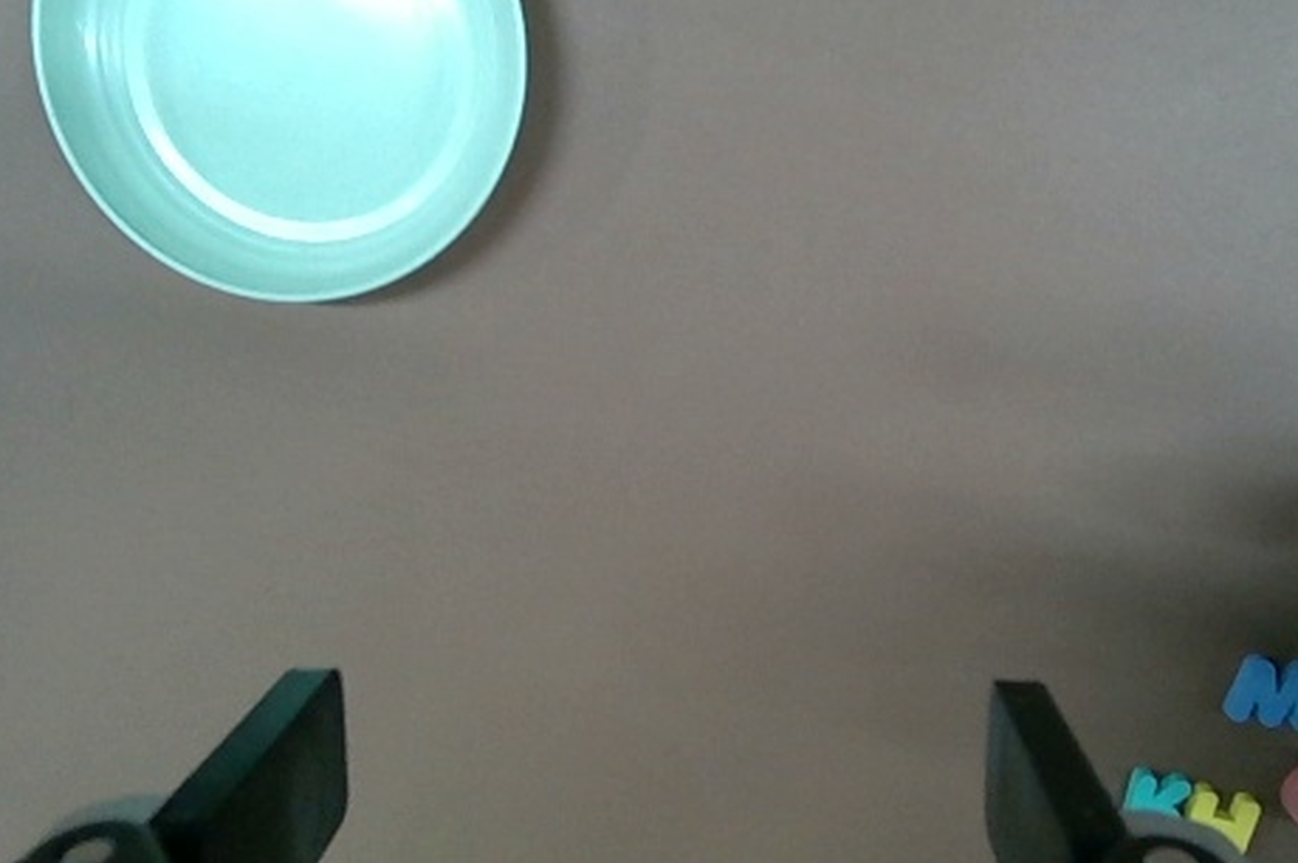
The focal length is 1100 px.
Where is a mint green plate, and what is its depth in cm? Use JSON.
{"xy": [280, 40], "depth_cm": 44.7}
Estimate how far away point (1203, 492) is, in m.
0.476
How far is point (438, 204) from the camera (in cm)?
44.7
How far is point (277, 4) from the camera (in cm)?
44.4
